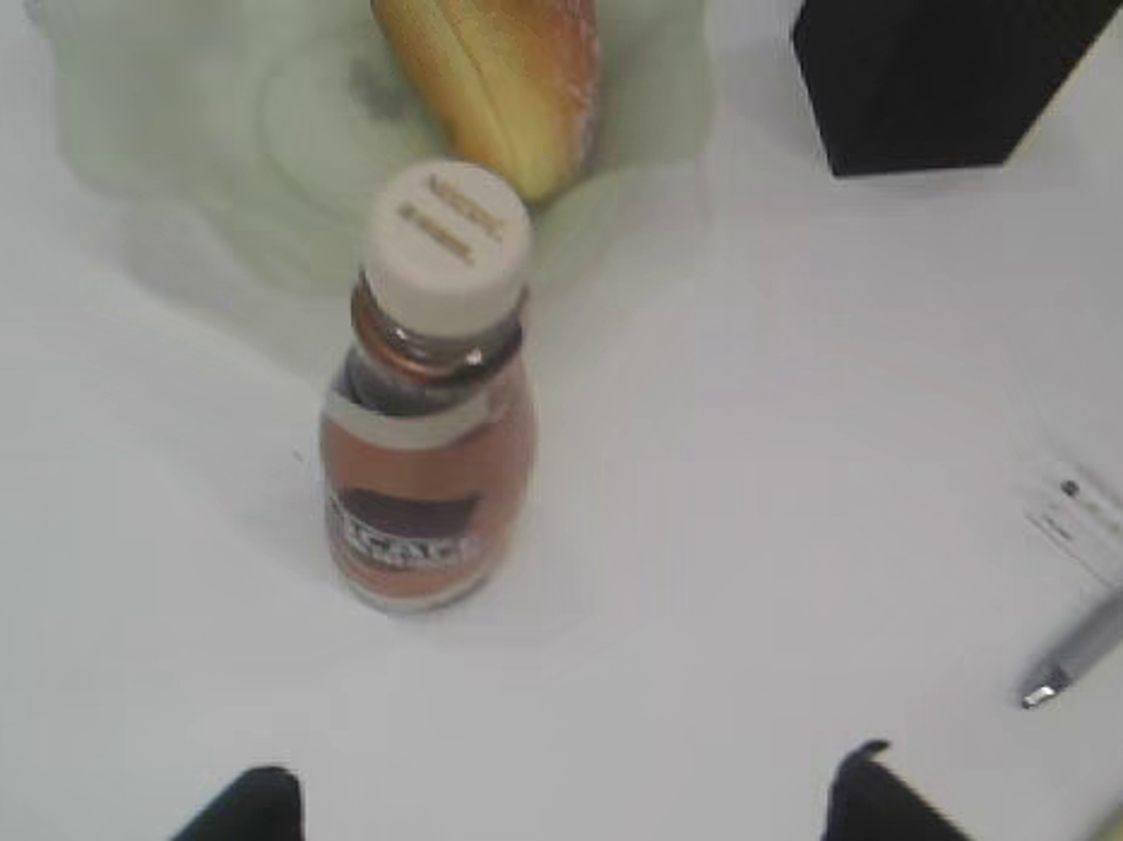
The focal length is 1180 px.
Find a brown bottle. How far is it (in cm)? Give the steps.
Pixel: (426, 414)
Edge pixels: (333, 385), (527, 385)
Size in the image = 527 - 333 = 194 px
Real size ~ 4.6 cm
Distance from the camera = focal length * real size / size in the image = 1180 * 4.6 / 194 = 28.0 cm
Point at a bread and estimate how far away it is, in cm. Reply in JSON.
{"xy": [506, 70], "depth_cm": 38.2}
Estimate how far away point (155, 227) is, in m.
0.40
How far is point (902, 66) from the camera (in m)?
0.40
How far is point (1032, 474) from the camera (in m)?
0.41
